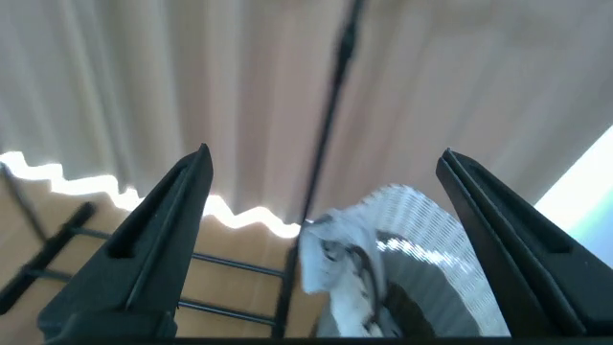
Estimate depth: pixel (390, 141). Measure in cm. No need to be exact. It's 97 centimetres away.
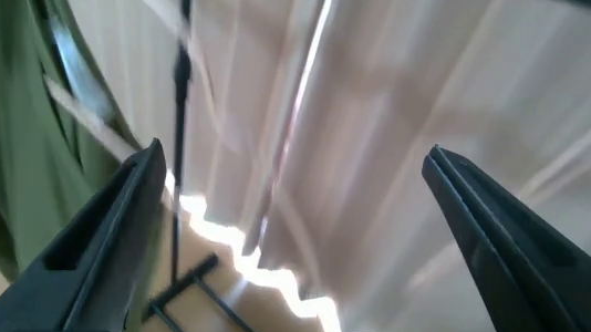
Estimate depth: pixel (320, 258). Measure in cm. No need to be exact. It's 108 centimetres away.
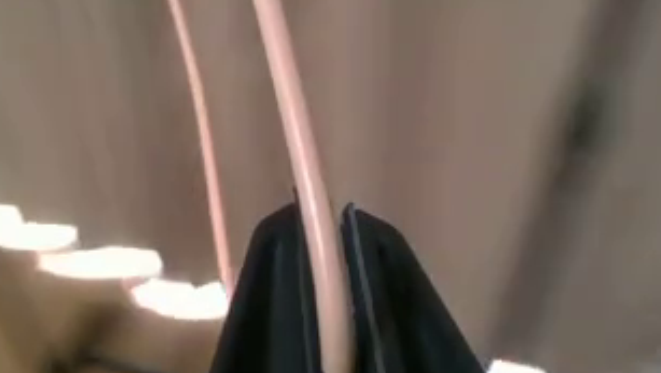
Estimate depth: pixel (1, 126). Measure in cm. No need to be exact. It's 117 centimetres away.
